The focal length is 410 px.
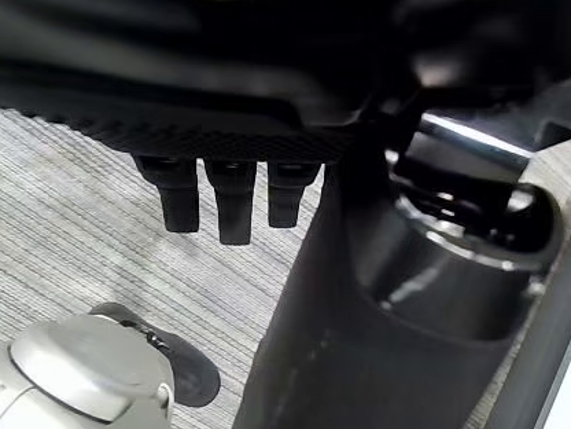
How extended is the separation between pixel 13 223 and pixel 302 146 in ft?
1.860

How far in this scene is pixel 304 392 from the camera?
0.075m

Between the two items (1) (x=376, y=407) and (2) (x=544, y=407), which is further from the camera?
(2) (x=544, y=407)

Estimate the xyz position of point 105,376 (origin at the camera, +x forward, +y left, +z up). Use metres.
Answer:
(0.210, 0.092, -0.082)

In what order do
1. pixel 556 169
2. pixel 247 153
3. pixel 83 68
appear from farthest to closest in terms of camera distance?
pixel 556 169 → pixel 247 153 → pixel 83 68

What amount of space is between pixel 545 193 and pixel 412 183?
0.081ft

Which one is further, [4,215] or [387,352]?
[4,215]

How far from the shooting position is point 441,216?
0.064 metres

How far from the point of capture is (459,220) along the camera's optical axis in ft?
0.210

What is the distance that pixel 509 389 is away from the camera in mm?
621

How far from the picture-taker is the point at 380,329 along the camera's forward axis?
0.208 ft

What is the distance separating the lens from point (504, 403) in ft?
2.009

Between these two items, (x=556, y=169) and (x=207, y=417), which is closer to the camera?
(x=207, y=417)

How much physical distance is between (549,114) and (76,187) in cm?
57.9

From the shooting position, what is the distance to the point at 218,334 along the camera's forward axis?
1.940 ft

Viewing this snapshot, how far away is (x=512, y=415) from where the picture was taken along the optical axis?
587 millimetres

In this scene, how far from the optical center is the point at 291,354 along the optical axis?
0.079 m

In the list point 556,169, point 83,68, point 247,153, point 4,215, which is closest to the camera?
point 83,68

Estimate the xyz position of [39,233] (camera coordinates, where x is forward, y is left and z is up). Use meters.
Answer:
(0.536, 0.314, -0.024)

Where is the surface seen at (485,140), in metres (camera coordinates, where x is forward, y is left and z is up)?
(0.064, -0.030, 0.011)

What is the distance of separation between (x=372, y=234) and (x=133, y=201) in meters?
0.552

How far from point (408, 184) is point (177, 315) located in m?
0.557

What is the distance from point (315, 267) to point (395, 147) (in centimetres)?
2.6
